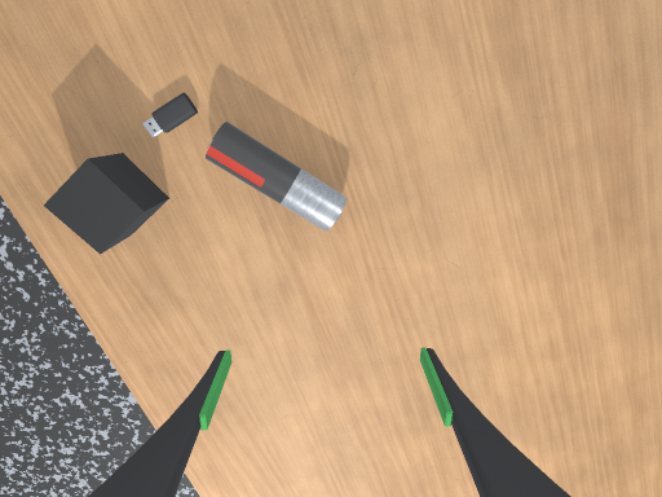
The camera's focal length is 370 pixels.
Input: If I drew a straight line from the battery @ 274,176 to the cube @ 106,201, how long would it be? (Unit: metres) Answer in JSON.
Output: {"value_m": 0.08}
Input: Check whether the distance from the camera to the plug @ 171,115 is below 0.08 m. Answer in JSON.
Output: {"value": false}
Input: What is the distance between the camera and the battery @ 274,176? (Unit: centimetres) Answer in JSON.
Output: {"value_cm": 18}
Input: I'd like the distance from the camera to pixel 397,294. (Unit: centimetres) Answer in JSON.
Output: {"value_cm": 22}
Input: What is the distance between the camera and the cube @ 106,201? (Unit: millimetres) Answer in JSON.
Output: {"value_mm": 168}
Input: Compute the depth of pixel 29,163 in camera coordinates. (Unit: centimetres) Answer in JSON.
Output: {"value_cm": 19}
